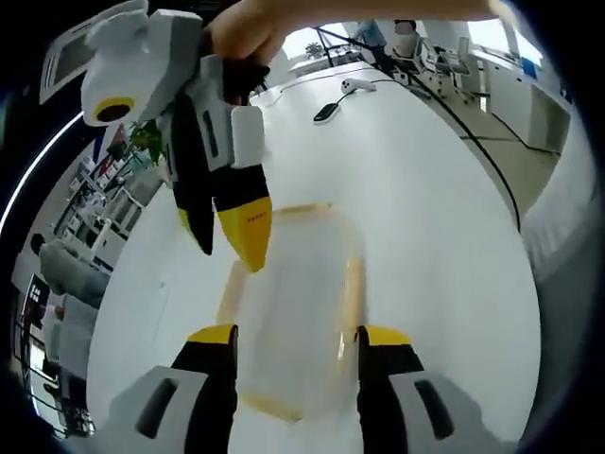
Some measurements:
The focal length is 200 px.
> I want to know how far pixel (x=191, y=244) is from the camera. Write numbers in words.
Thirty-eight centimetres.
> The large white table near (x=444, y=217) — depth? Write numbers in words.
Twenty centimetres.
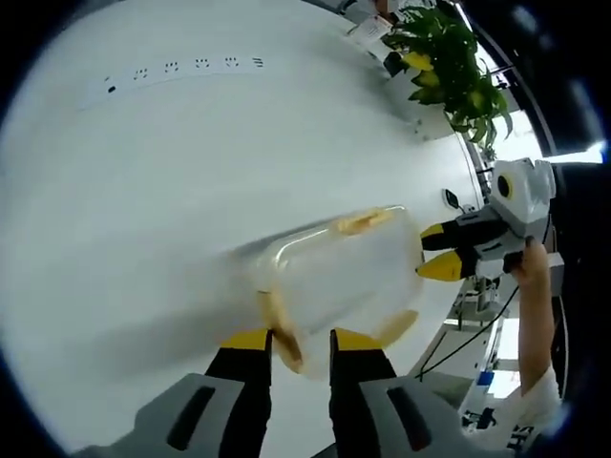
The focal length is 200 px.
> I want to know how far pixel (x=368, y=341) is from the camera. Write numbers in words.
Nine centimetres.
> Pixel (x=332, y=211) — depth? Write numbers in words.
Twenty-three centimetres.
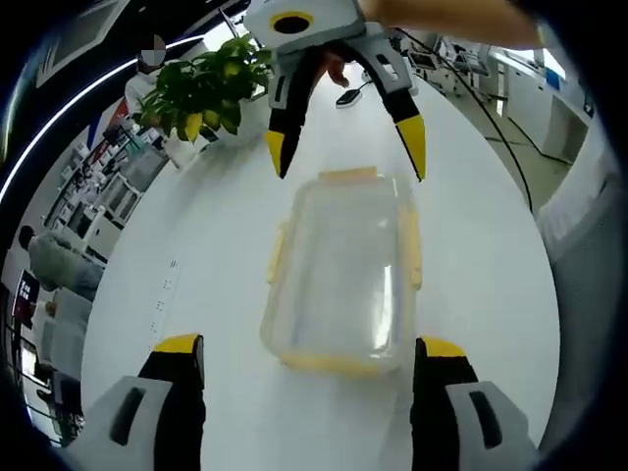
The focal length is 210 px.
> I want to know how far the white table near (x=481, y=285) is from the camera. Write numbers in words.
Sixteen centimetres.
> Pixel (x=285, y=321) — depth? Write numbers in words.
Twenty-one centimetres.
